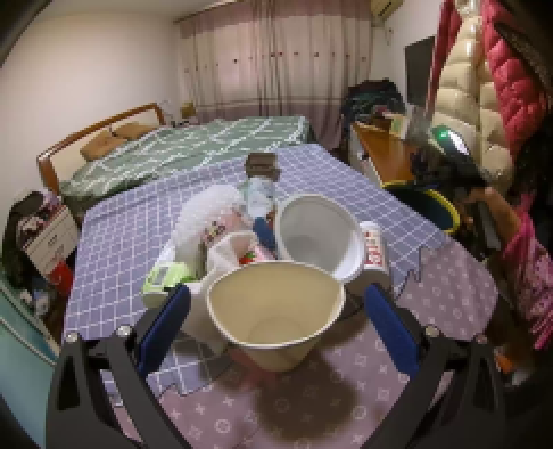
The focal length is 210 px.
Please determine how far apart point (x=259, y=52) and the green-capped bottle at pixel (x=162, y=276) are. Estimated: 3265 millimeters.
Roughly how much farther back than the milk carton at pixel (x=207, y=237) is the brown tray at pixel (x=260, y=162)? It's 251 millimeters deeper.
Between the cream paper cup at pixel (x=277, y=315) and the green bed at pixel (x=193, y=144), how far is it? I get 1602 millimeters.
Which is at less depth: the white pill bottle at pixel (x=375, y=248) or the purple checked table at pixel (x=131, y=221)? Pretty sure it's the white pill bottle.
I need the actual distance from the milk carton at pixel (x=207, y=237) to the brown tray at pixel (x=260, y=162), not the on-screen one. approx 297 millimeters
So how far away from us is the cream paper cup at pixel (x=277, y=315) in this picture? I'd estimate 177 millimeters.
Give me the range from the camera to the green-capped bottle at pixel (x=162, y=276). The green-capped bottle at pixel (x=162, y=276) sits about 173 millimeters away.
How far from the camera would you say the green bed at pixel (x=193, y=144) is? The camera is 1468 millimeters from the green bed at pixel (x=193, y=144).
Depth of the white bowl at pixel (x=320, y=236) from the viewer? I'd estimate 226 millimeters.
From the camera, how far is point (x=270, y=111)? I'd estimate 2767 millimeters.
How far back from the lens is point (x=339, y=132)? I'd estimate 2714 millimeters.
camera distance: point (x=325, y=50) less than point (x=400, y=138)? no
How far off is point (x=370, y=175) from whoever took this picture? Looks like 1082 millimeters.
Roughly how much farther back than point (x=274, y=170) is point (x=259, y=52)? Point (x=259, y=52) sits 1790 millimeters further back.
